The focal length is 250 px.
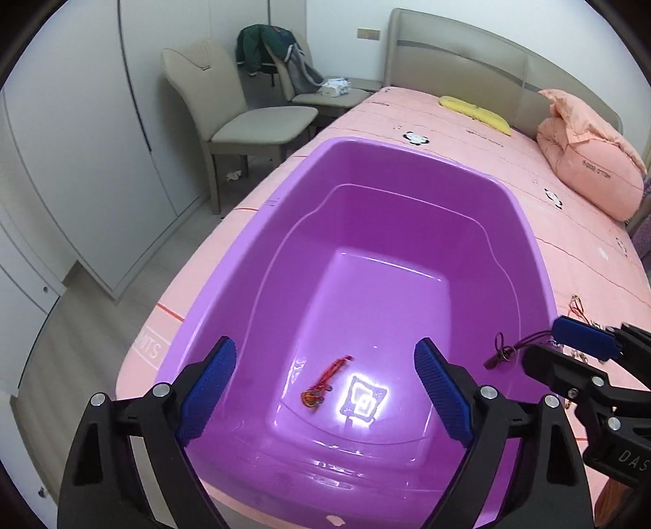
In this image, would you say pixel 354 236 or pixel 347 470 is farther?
pixel 354 236

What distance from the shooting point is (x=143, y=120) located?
0.67 meters

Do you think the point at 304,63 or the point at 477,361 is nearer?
the point at 477,361

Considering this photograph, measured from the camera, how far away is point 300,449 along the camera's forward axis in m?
0.23

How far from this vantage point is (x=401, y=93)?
1.17 m

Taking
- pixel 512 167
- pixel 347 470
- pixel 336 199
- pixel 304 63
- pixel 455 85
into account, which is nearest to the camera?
pixel 347 470

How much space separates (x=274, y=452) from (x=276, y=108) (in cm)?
124.4

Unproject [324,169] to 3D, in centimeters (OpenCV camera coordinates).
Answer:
(-0.2, -11.6, 26.7)

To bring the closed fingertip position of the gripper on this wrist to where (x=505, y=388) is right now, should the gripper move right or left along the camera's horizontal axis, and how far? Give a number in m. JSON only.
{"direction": "right", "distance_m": 0.155}

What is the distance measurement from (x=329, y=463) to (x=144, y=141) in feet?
3.93

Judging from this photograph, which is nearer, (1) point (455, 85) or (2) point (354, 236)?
(2) point (354, 236)

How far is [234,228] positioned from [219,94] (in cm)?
83.4

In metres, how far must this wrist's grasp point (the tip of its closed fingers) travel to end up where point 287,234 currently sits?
0.12

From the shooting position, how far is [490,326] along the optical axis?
223 millimetres

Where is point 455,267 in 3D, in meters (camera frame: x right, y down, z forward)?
(0.200, -0.007, 0.348)

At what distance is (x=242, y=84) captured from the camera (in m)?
1.06

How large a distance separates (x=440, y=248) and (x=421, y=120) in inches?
33.40

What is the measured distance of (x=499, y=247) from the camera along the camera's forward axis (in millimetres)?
244

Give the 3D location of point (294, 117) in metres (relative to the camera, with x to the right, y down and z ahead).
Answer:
(-0.133, -0.646, 0.897)

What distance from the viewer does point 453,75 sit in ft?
3.44

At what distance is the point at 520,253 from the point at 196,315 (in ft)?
0.93

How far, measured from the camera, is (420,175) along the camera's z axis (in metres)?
0.29

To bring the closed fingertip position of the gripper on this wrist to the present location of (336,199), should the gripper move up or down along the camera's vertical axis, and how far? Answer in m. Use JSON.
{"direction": "up", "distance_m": 0.133}

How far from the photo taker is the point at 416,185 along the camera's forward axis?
0.30 m

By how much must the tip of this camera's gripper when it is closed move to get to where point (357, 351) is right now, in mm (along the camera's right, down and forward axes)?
(41, 67, 174)

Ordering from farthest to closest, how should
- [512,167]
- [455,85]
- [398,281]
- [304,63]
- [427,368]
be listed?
1. [455,85]
2. [304,63]
3. [512,167]
4. [398,281]
5. [427,368]

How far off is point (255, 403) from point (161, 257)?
1.11 m
